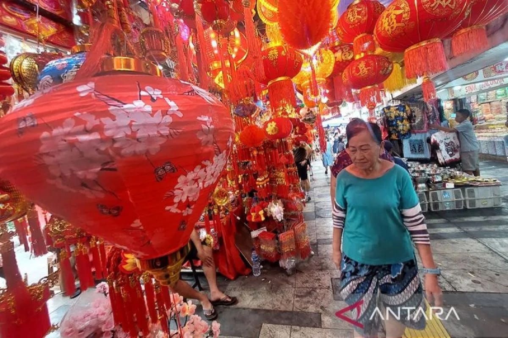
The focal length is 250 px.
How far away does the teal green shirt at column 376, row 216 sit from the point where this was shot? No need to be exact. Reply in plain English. In this image, the depth of the teal green shirt at column 376, row 216 is roughly 1237 millimeters.
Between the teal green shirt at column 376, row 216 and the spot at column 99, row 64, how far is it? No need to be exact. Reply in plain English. The spot at column 99, row 64 and the teal green shirt at column 376, row 216 sit about 1262 millimeters from each other.
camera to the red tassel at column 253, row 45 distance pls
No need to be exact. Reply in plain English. The red tassel at column 253, row 45 lies at roughly 1418 millimeters from the camera.
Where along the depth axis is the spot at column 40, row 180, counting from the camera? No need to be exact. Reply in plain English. From the lens, the spot at column 40, row 180 is about 540 millimeters away.
